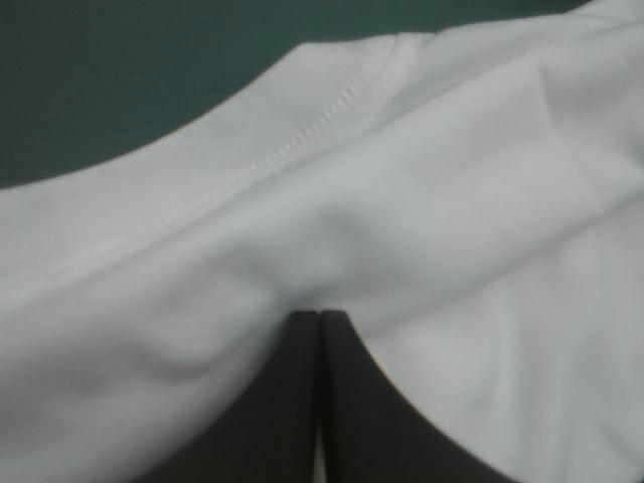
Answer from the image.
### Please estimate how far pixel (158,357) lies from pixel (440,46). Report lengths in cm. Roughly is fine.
around 12 cm

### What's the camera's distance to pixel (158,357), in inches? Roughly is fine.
around 4 in

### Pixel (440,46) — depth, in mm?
around 150 mm

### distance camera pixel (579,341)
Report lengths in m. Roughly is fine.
around 0.16 m

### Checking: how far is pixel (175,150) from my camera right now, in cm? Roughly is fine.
around 12 cm

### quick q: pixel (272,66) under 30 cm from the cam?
yes

